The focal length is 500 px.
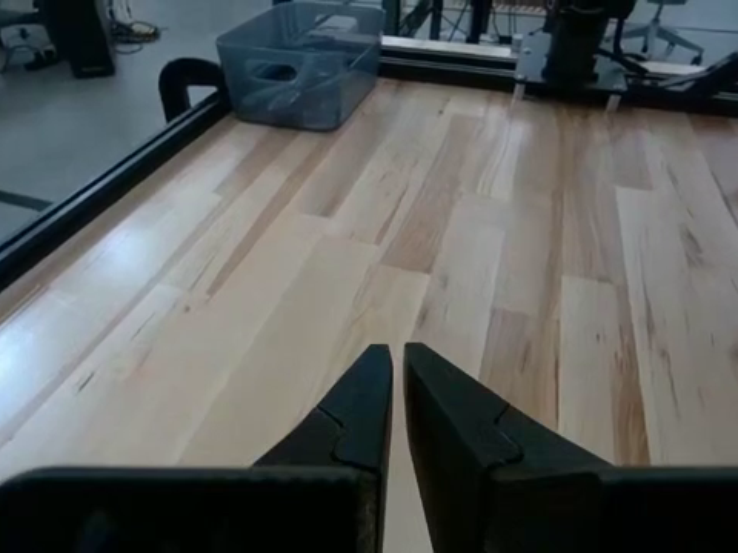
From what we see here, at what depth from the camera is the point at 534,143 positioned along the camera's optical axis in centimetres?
51.7

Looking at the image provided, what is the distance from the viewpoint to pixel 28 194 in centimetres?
208.8

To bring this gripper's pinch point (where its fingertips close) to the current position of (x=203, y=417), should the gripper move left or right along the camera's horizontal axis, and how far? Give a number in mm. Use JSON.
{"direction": "left", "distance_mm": 95}

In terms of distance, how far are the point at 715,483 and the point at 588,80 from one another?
65.2 cm

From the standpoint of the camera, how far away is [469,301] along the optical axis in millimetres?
333

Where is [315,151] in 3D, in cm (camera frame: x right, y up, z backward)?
(-5.3, 12.5, -49.6)

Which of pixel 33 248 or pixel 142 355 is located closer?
pixel 142 355

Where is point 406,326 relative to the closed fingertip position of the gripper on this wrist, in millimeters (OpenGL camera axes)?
(16, -11, -205)

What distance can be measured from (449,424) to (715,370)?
29.3 cm

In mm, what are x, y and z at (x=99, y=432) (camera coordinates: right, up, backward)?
(-140, -81, -251)

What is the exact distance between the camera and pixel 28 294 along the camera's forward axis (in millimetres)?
329

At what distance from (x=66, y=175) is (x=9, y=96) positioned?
1.226 meters

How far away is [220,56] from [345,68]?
130 mm

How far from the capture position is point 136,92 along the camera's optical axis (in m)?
2.983

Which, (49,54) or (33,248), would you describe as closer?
(33,248)

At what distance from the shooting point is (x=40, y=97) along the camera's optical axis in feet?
9.517

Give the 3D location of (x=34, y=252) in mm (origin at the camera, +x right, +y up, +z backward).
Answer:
(-244, 17, -355)

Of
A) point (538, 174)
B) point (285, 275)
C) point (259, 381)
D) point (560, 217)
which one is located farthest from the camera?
point (538, 174)

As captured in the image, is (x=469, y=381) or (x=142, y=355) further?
(x=142, y=355)

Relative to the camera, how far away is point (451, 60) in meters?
0.660

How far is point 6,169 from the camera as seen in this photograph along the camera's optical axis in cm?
225.2

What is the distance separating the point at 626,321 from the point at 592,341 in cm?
3.4

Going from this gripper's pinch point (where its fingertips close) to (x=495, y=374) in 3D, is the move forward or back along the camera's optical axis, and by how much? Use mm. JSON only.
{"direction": "forward", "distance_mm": 178}

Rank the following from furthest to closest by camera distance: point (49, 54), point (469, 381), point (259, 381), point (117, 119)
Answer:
point (49, 54)
point (117, 119)
point (259, 381)
point (469, 381)

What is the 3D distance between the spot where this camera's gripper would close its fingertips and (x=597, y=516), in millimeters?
72

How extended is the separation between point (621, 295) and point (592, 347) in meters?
0.059

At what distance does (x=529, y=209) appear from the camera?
1.384ft
